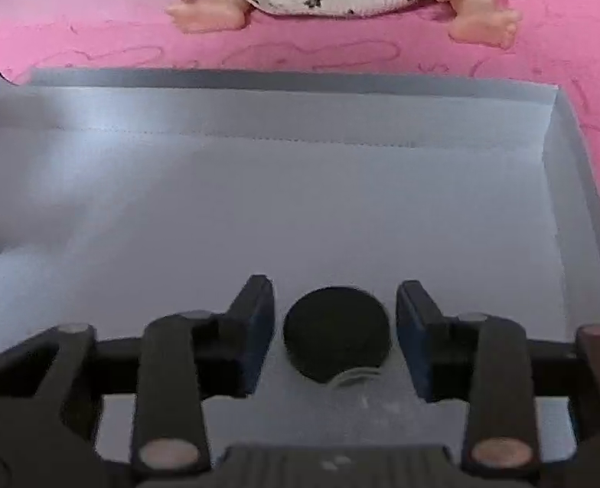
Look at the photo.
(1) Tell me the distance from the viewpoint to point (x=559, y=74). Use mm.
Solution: Around 271mm.
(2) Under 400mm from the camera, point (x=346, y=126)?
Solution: Yep.
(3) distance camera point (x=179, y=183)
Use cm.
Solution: Around 23.3cm.
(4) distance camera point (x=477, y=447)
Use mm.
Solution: Around 61mm.
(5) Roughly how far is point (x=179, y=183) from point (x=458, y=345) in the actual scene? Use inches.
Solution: Around 6.4in.
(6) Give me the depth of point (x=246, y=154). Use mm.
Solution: Around 239mm.
